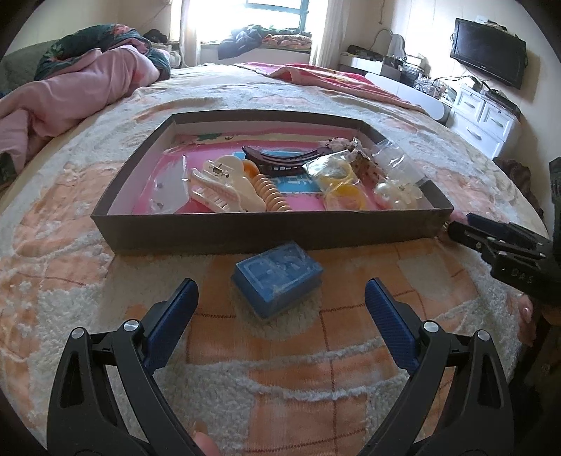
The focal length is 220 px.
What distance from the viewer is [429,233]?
172mm

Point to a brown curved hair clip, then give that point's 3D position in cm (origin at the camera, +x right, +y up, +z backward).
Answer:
[288, 159], at (0.9, 7.0, -23.0)

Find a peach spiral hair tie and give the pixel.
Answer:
(272, 193)

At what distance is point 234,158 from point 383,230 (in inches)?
5.09

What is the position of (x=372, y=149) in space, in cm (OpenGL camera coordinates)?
(11.9, 9.5, -24.9)

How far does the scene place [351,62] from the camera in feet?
6.823

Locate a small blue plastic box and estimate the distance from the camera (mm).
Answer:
[277,277], 108 mm

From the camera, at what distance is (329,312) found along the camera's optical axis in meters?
0.121

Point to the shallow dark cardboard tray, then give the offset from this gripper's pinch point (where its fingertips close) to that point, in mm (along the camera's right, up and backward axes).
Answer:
[245,231], offset (-21, 30, -1)

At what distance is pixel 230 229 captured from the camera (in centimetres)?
12.9

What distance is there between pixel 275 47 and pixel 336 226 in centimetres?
291.3

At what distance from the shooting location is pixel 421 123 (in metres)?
0.581

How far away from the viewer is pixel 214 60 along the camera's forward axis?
77.68 inches

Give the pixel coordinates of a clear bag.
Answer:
(342,182)

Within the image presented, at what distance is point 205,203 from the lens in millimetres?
167

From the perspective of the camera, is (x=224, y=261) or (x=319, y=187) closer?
(x=224, y=261)

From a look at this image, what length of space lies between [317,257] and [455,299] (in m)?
0.124

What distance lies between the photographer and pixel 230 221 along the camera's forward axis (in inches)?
4.88

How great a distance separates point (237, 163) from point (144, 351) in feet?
0.466

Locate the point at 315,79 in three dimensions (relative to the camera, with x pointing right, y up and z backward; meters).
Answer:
(0.129, 0.517, -0.647)

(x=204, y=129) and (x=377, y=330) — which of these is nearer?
(x=377, y=330)

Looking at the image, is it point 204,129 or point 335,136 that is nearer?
point 204,129
